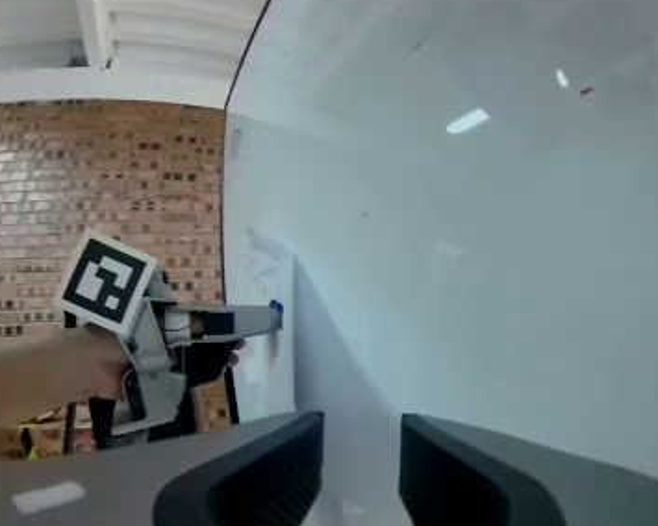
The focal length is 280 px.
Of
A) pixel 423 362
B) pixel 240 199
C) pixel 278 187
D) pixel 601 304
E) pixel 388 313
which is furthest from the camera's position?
pixel 240 199

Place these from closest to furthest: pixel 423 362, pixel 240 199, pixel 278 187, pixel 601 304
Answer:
pixel 601 304 → pixel 423 362 → pixel 278 187 → pixel 240 199

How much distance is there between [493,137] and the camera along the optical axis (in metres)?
0.087

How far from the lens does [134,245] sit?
46.92 inches

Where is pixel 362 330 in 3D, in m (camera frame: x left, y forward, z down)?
(-0.019, 0.156, 0.039)

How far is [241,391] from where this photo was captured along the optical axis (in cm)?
46.7

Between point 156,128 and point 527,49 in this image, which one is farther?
point 156,128

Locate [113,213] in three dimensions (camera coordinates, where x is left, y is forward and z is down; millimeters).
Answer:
(1011, 1167, -240)

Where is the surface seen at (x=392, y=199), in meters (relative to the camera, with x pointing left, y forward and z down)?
(-0.031, 0.135, -0.032)

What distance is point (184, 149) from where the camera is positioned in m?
1.352

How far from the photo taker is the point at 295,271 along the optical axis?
0.241 meters

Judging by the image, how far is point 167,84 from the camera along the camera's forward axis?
1354 mm

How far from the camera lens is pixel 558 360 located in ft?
0.214

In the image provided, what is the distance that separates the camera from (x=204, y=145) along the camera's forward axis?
1402mm

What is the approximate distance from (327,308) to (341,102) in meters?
0.142

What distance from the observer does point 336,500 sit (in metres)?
0.181

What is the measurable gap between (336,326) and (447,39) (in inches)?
6.72

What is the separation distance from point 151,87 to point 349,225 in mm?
1787

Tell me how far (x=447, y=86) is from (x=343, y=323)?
5.50 inches

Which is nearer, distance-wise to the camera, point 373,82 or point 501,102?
point 501,102

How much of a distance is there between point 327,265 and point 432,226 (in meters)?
0.093

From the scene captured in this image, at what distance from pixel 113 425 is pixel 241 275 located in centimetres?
27.3

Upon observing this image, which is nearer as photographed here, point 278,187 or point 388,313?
point 388,313
